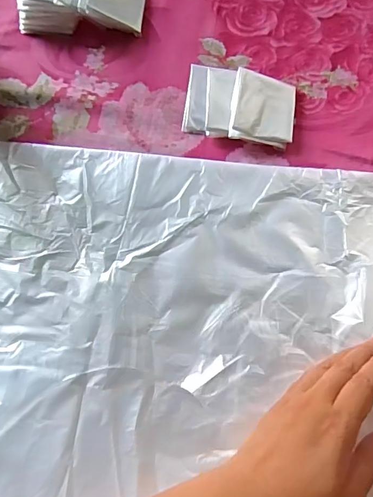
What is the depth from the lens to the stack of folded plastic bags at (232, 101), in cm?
43.0
